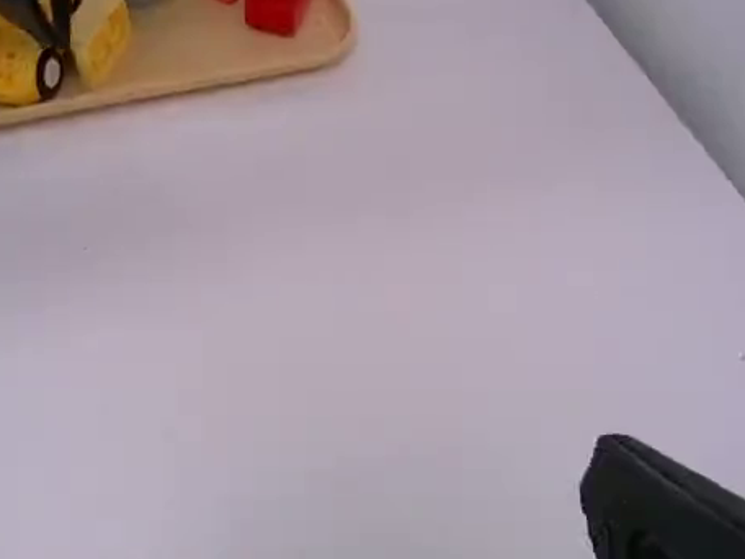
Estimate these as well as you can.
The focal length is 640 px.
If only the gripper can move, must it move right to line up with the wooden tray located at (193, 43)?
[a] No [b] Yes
[a]
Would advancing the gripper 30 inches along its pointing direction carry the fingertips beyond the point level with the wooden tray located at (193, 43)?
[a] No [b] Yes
[b]
